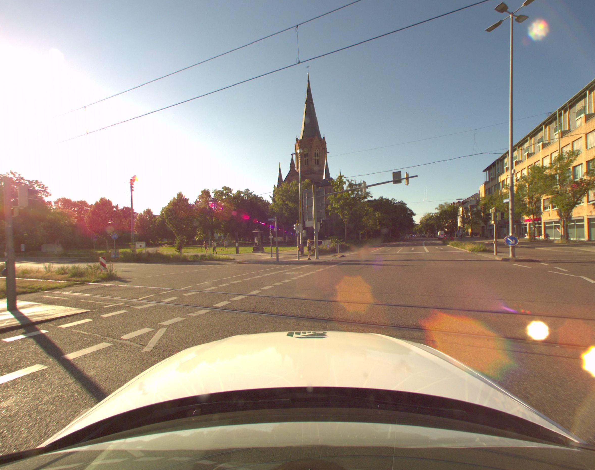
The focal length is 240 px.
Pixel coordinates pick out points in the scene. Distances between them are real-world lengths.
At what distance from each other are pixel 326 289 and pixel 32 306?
26.2ft

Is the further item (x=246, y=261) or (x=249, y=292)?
(x=246, y=261)

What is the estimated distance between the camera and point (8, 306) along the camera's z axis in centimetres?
657

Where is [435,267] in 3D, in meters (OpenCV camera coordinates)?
(6.99, 1.61, 12.18)

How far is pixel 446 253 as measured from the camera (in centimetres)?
2133

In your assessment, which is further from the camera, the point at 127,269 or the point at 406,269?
the point at 127,269

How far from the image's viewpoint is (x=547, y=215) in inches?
1583

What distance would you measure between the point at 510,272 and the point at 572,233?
1364 inches

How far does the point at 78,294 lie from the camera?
26.3 ft

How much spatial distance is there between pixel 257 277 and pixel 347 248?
29243mm

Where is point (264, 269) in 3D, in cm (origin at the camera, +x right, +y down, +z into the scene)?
(-185, 194, 1369)

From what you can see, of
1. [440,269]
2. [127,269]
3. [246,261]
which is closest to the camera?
[440,269]

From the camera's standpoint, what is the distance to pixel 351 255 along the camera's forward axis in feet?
82.8

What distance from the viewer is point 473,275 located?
9.20m

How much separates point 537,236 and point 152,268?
171 ft

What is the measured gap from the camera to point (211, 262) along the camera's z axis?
22042mm

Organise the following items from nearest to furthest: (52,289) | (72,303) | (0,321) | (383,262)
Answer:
(0,321), (72,303), (52,289), (383,262)

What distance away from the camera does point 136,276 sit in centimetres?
1193

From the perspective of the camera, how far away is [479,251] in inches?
798

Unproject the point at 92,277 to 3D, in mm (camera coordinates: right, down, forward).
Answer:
(-9689, 1972, 11729)

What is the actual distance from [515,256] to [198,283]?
63.6ft

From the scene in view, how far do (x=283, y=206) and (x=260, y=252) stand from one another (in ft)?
76.9

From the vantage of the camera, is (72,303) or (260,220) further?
(260,220)
